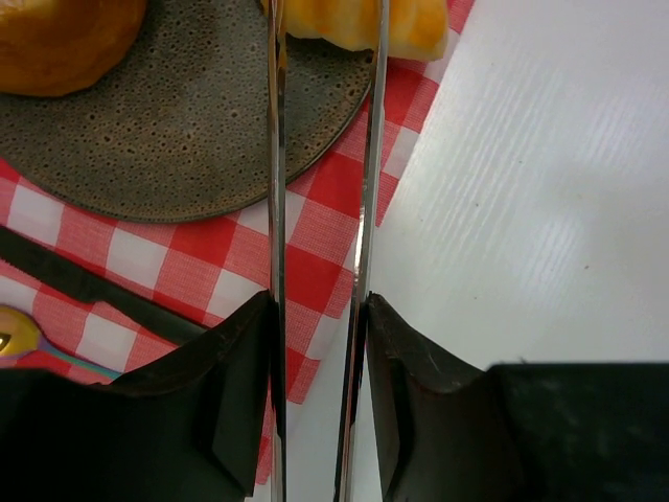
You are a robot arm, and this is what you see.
The knife located at (68, 277) is located 18.1 centimeters from the end effector's fingertips.
Centering the tool tip on the spoon calls for a sideways translation of 18.3 centimeters to the left.
Measured at the fingertips, my distance to the plate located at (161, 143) is 14.4 centimeters.
